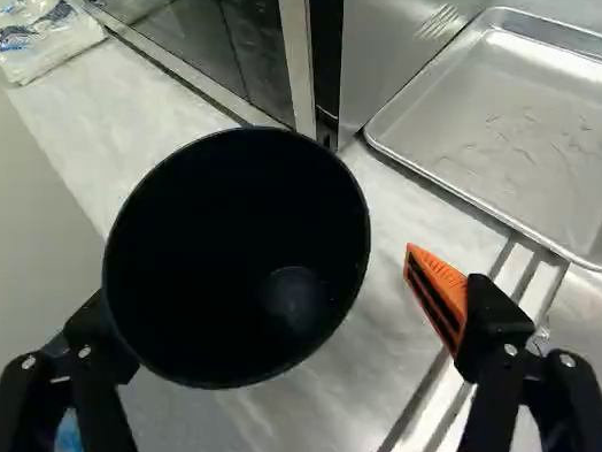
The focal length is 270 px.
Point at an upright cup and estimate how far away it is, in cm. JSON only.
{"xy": [238, 259], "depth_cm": 16.9}
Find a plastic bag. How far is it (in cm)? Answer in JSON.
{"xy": [41, 36], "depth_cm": 40.3}
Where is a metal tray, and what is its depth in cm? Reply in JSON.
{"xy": [549, 121], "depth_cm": 28.3}
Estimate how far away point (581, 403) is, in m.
0.081
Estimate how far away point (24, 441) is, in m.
0.078
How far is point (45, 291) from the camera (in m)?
0.815
